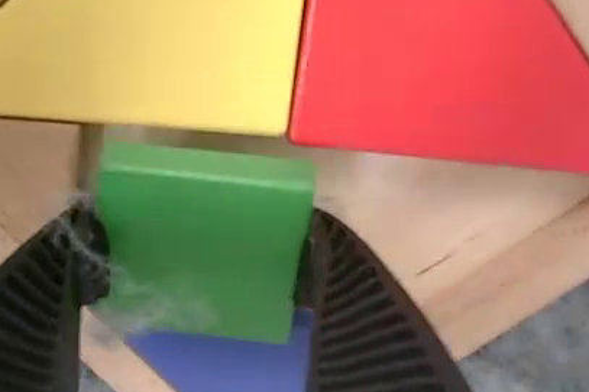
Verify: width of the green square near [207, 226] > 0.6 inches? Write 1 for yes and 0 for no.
1
